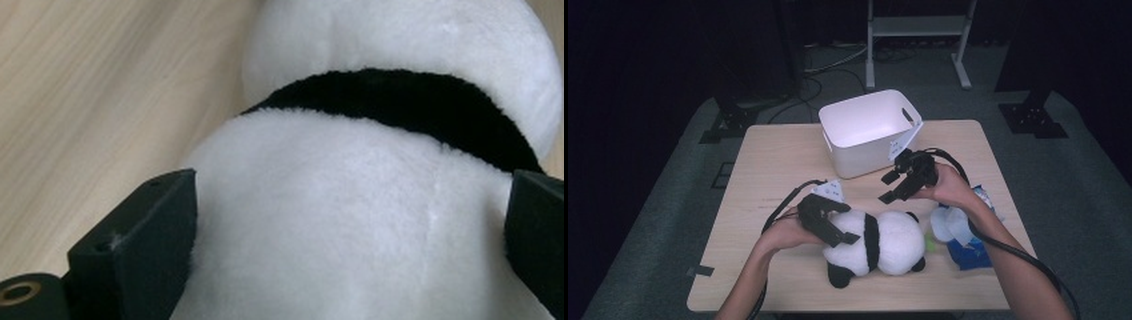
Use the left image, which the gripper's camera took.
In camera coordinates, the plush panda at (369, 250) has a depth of 3.6 inches.
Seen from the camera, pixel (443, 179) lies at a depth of 3.9 inches.
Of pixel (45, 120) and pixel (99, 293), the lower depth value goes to pixel (99, 293).
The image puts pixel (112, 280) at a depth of 2.5 inches.
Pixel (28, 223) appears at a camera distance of 8.1 inches.
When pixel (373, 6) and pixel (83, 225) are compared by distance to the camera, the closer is pixel (373, 6).
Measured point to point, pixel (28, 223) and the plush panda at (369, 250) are 7.3 inches apart.
